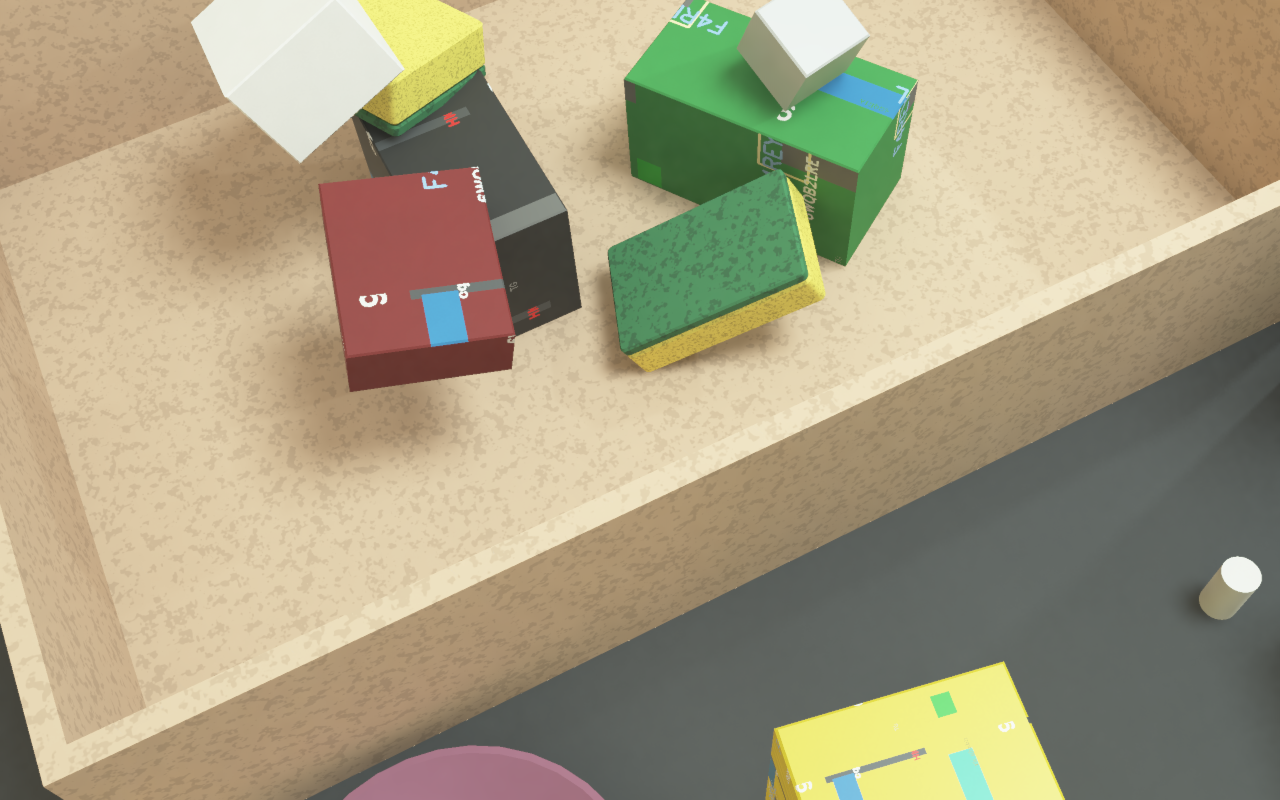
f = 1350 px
Q: How far into the scene is the spot at pixel [689, 769], counting from the camera? In m, please. Format: JSON
A: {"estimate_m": 0.558}
Q: Kindly provide the distance between the sponge seen at [714, 272] and the block seen at [801, 46]. In m, please. Format: JSON
A: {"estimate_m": 0.108}
Q: Give the depth of the block seen at [801, 46] relative to the camera. In m, please. Format: JSON
A: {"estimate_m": 0.605}
